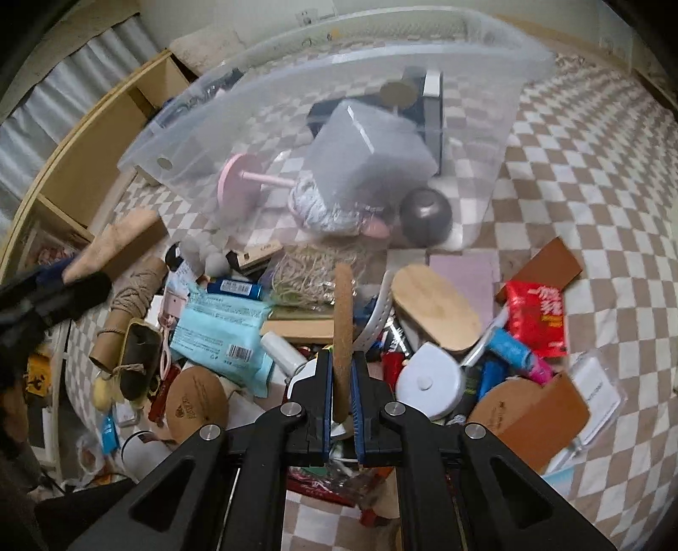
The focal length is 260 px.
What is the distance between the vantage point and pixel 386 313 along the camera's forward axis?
22.1 cm

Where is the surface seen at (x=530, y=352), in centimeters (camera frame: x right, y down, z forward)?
(14.3, 4.6, 15.7)

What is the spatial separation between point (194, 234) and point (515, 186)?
18.97 inches

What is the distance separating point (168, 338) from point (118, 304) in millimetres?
98

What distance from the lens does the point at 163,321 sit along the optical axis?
0.28m

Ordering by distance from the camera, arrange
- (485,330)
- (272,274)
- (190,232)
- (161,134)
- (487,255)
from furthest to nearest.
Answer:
(190,232)
(272,274)
(487,255)
(485,330)
(161,134)

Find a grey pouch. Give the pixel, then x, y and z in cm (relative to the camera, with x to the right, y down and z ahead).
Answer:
[369,157], at (1.8, -8.9, 15.8)

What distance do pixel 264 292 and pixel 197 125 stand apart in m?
0.18

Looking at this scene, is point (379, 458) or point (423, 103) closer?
point (379, 458)

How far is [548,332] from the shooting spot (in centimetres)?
16.5

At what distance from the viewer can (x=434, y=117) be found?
0.381 feet

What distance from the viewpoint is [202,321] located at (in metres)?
0.26

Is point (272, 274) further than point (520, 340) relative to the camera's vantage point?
Yes

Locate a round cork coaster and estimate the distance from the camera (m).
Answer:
(342, 314), 0.110 m

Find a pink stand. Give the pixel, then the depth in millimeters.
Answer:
(237, 178), 200 millimeters

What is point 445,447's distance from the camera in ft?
0.20

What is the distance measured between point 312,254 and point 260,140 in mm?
130

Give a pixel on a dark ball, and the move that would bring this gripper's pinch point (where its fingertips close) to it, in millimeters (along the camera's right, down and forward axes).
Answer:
[426, 216], offset (71, -100, 81)

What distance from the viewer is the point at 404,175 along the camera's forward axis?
16.9 cm

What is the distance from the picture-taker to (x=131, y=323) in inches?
9.51

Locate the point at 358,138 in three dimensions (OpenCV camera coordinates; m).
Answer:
(0.011, -0.095, 0.143)
